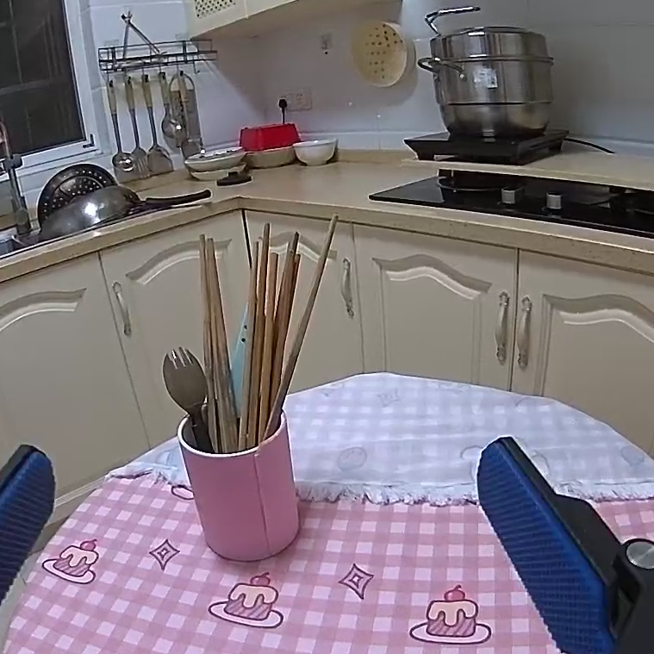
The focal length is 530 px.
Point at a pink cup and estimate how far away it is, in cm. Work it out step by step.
Location: (246, 494)
Edges: (193, 494), (293, 481)
Size in pixels = sqrt((293 - 193)^2 + (494 - 481)^2) = 101 px
True size ≈ 7.5 cm
Distance = focal length * true size / size in pixels = 530 * 7.5 / 101 = 39.4 cm
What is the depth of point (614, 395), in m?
0.762
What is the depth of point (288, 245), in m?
1.362
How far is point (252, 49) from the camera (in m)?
2.003
